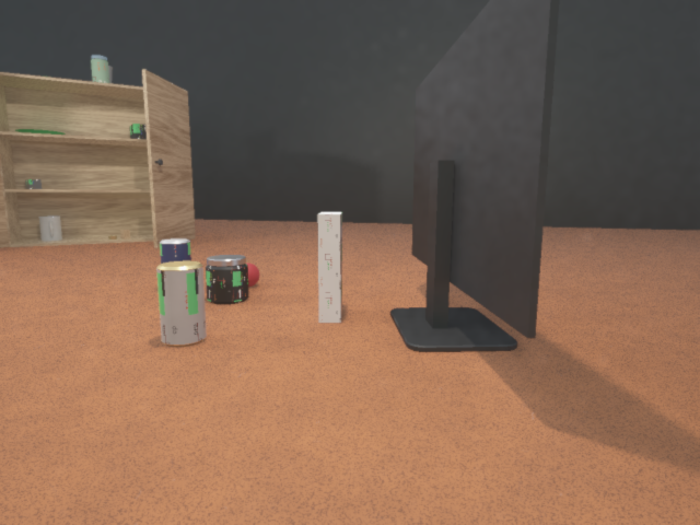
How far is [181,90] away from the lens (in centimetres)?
203.0

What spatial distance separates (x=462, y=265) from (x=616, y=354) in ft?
0.833

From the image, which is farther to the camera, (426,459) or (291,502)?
(426,459)

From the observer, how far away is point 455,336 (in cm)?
67.3

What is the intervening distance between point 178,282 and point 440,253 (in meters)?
0.401

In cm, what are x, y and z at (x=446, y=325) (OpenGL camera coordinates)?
(15.9, -10.3, -71.2)

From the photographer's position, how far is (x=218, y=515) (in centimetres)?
31.0

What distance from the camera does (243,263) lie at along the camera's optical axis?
91.6cm

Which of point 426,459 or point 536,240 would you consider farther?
point 536,240

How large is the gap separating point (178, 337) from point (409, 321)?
37.5cm

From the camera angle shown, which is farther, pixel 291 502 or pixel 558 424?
pixel 558 424

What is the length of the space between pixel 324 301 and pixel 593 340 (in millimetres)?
442

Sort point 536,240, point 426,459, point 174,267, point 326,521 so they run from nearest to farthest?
point 326,521, point 426,459, point 536,240, point 174,267

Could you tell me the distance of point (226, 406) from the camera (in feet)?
1.542

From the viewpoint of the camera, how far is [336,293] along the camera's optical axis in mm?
766

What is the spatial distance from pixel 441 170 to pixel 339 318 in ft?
1.013

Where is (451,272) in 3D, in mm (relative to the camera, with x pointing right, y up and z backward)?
(163, -17, -697)

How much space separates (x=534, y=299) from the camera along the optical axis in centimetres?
42.4

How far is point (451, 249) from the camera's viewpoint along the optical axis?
696mm

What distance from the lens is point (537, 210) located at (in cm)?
41.0

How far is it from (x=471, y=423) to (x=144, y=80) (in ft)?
6.035

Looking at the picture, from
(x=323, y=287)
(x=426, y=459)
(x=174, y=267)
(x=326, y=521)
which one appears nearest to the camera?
(x=326, y=521)

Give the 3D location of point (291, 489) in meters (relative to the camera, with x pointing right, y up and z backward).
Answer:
(-0.046, -0.177, -0.338)
